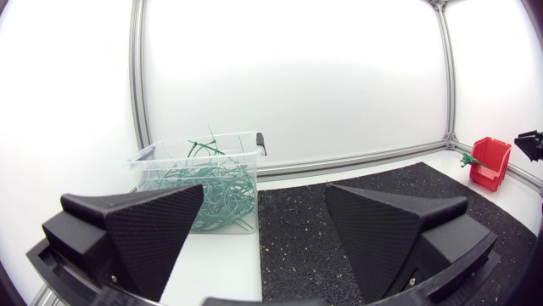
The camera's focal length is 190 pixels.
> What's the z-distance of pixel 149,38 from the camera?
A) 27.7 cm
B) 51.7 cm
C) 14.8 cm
B
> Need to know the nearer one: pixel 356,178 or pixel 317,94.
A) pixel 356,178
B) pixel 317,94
A
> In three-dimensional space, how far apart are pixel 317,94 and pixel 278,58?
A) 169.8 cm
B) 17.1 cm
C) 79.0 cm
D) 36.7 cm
B
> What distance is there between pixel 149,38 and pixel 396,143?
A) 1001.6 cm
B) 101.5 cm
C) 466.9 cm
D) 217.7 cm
B
